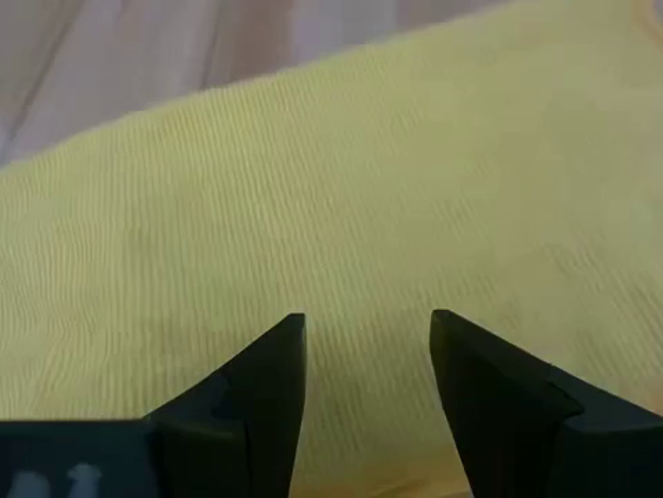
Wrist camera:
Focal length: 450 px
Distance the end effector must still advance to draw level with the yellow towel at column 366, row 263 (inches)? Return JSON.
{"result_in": 0.9}
